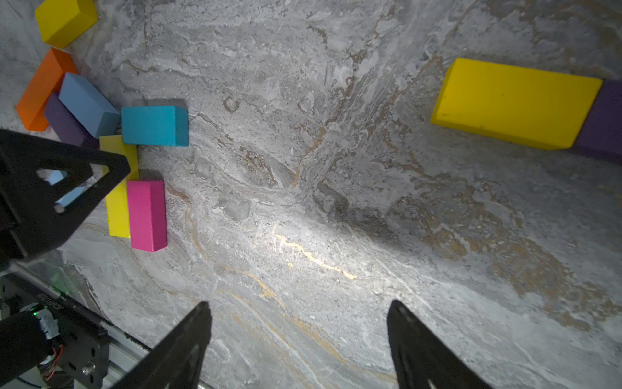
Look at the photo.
**Question:** I'd like the distance from the camera to the point at (136,221). Use mm. No need to be exact. Tell me briefly.
**Answer:** About 199 millimeters.

**Question:** What distance separates the point at (229,37) from the camera in mm? No need to be exact. Tell me briefly.
**Answer:** Roughly 169 millimeters from the viewpoint.

**Question:** Which lies at the greater depth: the point at (249,219) or the point at (96,38)? Answer in a sentence.
**Answer:** The point at (96,38) is more distant.

**Question:** What is the true 3D distance from the point at (96,38) to the point at (136,221) in mm? No need to be exact. Tell me briefly.
**Answer:** Close to 169 millimeters.

